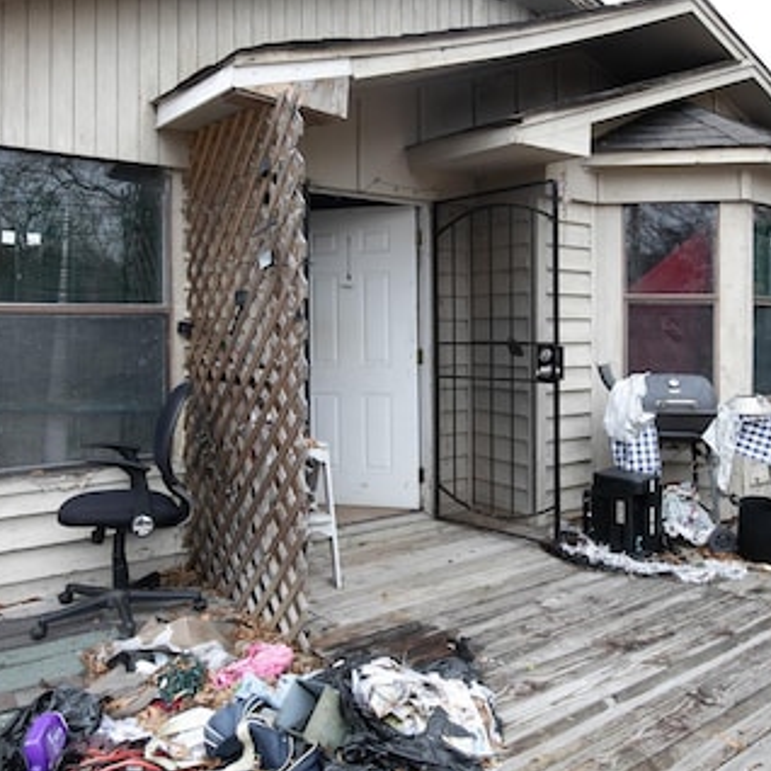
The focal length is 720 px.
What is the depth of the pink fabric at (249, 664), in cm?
275.6
